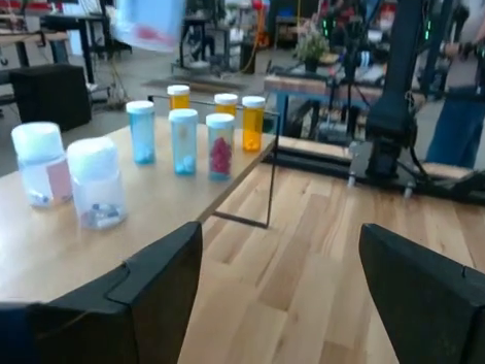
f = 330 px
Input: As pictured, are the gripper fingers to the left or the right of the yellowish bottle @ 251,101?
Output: Right.
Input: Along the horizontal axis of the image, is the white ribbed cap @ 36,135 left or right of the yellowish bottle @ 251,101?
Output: Left.
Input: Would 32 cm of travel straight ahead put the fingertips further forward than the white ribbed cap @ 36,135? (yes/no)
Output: Yes.
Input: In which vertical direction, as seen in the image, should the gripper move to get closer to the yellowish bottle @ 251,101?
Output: Up.
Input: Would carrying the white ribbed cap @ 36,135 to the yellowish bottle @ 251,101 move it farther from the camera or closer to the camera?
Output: Farther.
